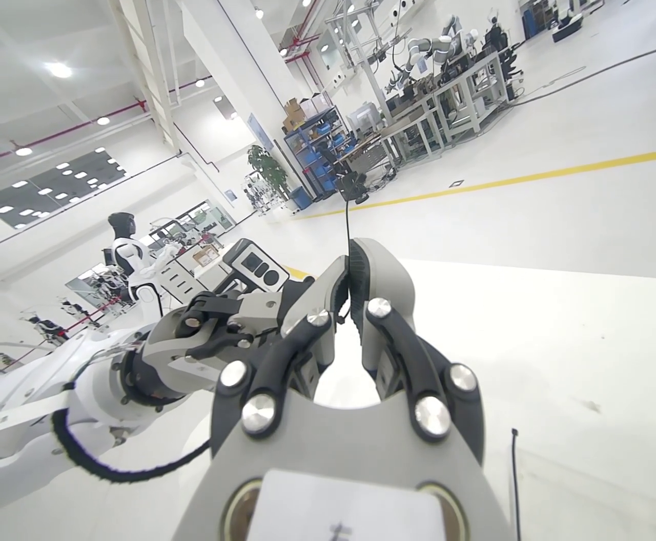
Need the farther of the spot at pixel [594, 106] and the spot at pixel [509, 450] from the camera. spot at pixel [594, 106]
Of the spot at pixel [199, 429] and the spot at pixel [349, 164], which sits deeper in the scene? spot at pixel [349, 164]
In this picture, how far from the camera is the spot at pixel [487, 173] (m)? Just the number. 2.23
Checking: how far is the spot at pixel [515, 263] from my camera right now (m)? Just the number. 1.25
